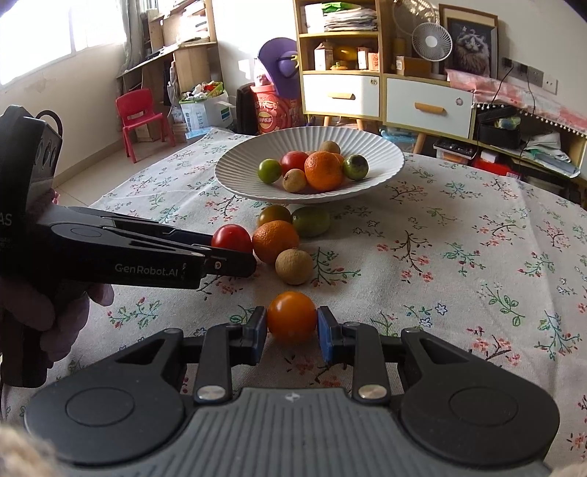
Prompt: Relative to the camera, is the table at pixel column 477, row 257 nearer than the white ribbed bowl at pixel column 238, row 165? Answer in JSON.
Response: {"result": true}

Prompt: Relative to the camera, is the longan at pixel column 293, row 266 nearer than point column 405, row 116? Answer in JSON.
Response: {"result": true}

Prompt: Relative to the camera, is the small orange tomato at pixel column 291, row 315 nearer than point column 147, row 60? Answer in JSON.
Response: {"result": true}

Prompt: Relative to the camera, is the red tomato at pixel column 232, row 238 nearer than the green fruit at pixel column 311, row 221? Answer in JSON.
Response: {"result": true}

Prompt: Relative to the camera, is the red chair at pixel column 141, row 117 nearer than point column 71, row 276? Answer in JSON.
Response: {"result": false}

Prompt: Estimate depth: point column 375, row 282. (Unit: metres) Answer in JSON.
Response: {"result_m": 0.188}

